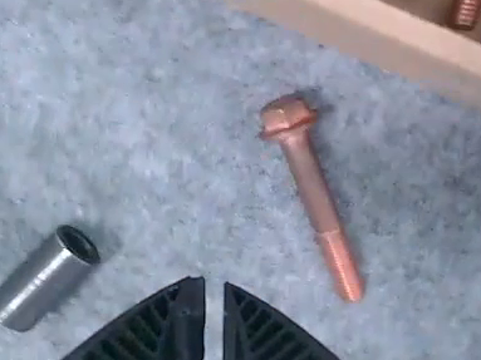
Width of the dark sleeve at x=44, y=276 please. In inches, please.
~0.7 inches
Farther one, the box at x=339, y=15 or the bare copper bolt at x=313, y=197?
the bare copper bolt
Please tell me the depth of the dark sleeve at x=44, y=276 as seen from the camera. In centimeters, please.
~17.9 centimeters
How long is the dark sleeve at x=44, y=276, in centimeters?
~3.8 centimeters
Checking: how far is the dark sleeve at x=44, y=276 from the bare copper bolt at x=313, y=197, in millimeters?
~89 millimeters
